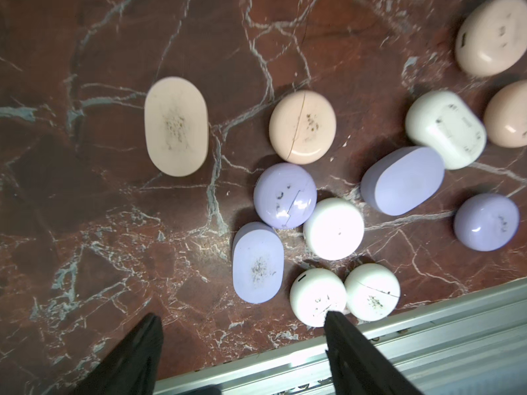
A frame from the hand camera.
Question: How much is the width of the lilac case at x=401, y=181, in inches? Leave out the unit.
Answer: 1.7

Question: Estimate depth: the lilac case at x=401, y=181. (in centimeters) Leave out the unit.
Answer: 17.1

